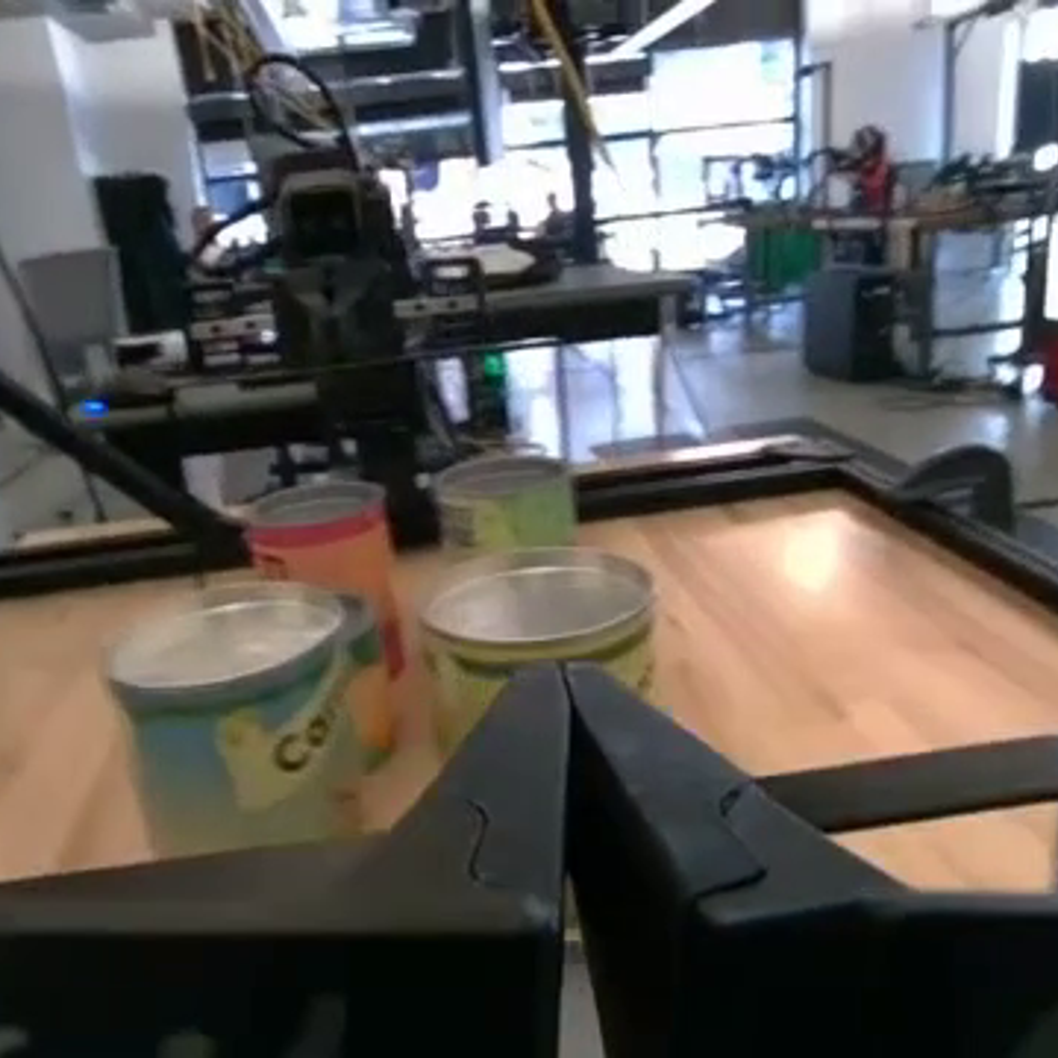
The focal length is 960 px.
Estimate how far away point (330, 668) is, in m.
0.262
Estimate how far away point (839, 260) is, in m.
5.058
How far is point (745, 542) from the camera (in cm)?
69.8
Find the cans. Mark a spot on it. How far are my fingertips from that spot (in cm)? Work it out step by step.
Where the fingertips would meet: at (573, 701), depth ~ 10.9 cm
Cans: at (539, 636), depth ~ 25.4 cm
Forward = object depth - fingertip depth = 25.4 - 10.9 = 14.5 cm
Right of the fingertips ~ 0.5 cm
Down from the fingertips ~ 0.7 cm
Distance = sqrt(forward**2 + right**2 + down**2) = sqrt(14.5**2 + 0.5**2 + 0.7**2) = 14.5 cm
